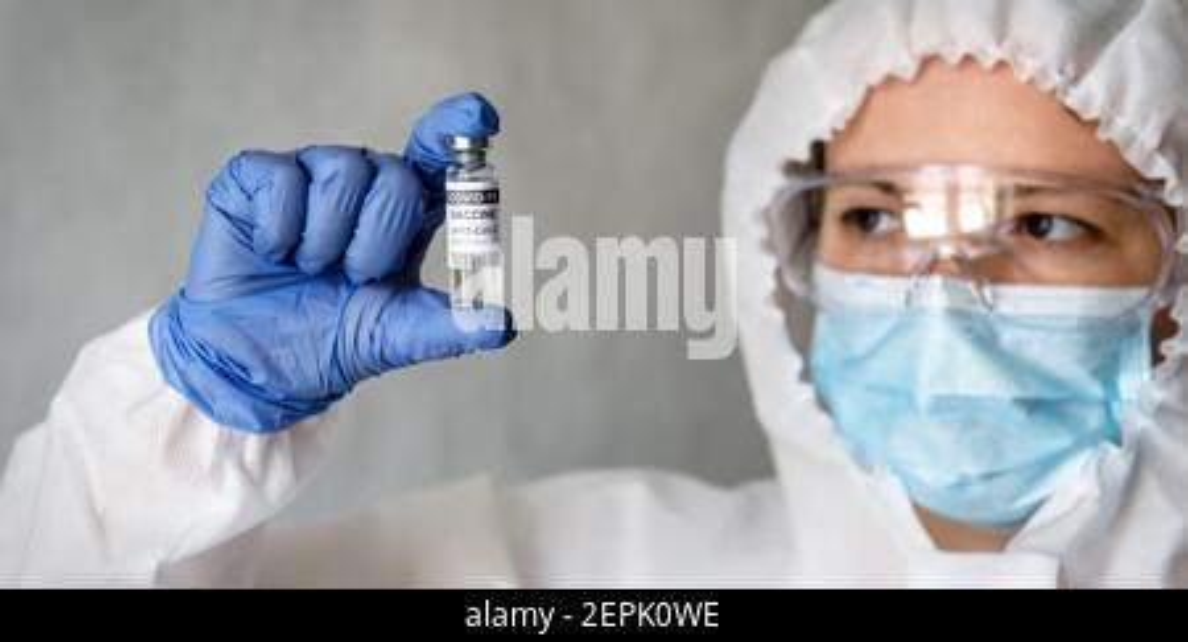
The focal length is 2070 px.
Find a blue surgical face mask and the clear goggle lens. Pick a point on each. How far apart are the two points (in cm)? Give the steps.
Blue surgical face mask: at (978, 384), depth ≈ 76.4 cm
Clear goggle lens: at (975, 231), depth ≈ 77.3 cm
Gap across the image ≈ 5.7 cm
Depth gap = 77.3 − 76.4 = 0.9 cm
Distance = √(gap across the image² + depth gap²) = √(5.7² + 0.9²) = 5.8 cm
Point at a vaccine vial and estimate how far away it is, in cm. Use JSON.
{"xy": [473, 228], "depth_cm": 62.8}
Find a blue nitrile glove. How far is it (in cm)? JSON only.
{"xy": [318, 278], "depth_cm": 68.1}
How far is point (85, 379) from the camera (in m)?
0.698
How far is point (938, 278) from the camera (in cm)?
77.5
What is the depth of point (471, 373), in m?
0.987
